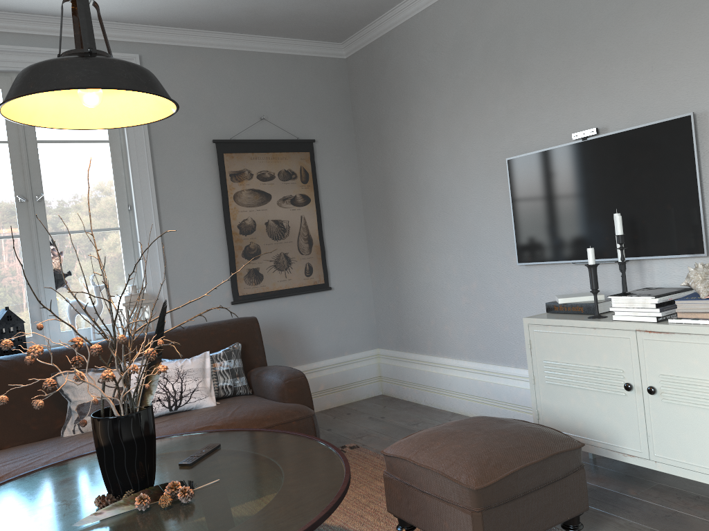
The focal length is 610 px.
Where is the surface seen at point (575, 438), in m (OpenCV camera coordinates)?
(0.96, 0.77, 2.66)

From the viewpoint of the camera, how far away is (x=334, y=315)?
4667 millimetres

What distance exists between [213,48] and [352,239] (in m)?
1.70

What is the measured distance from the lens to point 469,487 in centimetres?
192

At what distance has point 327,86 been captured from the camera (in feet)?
15.5

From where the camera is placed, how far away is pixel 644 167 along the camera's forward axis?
2772mm

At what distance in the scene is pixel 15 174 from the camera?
362 cm

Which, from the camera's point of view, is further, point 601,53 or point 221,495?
point 601,53

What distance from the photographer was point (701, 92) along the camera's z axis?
2564mm

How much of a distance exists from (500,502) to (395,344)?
2.73 metres

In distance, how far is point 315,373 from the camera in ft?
14.9

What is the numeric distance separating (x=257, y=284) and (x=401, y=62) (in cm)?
184

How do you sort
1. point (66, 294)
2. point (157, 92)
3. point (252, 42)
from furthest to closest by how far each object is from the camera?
point (252, 42) → point (66, 294) → point (157, 92)

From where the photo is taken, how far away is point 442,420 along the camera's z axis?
3.94 meters

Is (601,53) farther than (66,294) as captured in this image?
No

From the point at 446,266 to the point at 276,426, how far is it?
1667mm

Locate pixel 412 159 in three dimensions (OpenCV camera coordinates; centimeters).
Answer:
(40, -71, 425)

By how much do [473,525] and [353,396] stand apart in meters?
2.79

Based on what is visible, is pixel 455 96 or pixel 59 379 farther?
pixel 455 96

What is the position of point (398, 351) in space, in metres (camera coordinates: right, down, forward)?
(0.33, 0.68, 4.62)

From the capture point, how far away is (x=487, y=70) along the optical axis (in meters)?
3.57

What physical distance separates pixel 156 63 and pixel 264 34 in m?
0.79

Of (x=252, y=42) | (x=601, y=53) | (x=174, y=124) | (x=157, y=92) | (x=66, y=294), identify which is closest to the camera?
(x=157, y=92)
